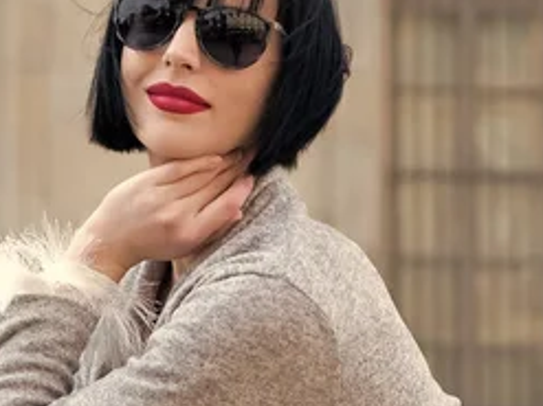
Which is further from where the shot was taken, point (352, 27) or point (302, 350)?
point (352, 27)

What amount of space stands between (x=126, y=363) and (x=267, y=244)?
7.8 inches

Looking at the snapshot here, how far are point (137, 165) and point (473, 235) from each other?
1.61 m

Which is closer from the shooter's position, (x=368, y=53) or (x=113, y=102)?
(x=113, y=102)

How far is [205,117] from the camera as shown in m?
2.30

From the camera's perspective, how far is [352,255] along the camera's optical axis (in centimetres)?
224

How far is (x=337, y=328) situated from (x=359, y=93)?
6973 millimetres

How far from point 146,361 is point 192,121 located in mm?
329

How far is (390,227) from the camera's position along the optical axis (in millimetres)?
9294

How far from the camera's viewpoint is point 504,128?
30.6 ft

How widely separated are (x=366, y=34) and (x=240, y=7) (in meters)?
6.83

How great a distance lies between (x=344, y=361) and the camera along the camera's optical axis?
214 cm

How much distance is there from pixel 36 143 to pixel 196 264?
267 inches

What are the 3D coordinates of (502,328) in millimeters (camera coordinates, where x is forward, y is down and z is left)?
(9296, 580, -1069)

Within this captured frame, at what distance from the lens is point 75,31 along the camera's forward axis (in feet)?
29.6

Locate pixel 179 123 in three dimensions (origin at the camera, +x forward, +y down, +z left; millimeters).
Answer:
(2306, -91, 106)

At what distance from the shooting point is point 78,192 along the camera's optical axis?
8.94m

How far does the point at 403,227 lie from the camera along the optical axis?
9300 millimetres

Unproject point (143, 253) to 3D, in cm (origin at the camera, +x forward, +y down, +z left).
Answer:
(232, 6, 15)

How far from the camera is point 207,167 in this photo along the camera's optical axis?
2303mm
